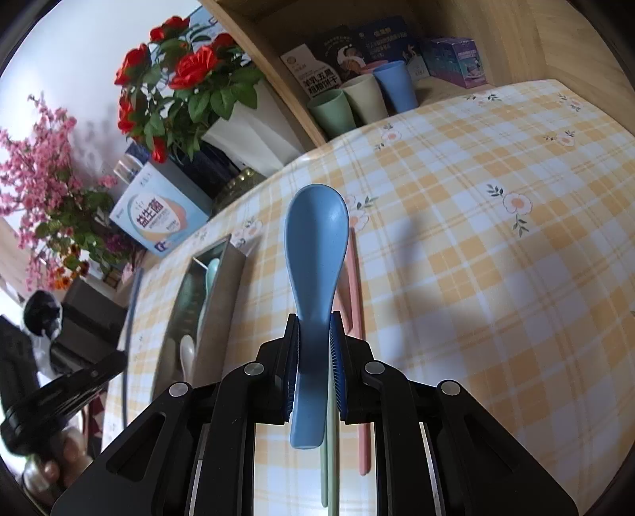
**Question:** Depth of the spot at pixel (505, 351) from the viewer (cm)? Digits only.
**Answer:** 11.5

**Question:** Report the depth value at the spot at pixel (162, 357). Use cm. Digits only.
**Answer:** 25.1

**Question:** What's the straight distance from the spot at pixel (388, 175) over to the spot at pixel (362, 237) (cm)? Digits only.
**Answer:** 9.9

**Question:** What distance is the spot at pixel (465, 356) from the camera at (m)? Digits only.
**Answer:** 0.131

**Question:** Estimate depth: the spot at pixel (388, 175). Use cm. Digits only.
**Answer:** 27.8

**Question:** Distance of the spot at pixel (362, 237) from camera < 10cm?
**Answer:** no

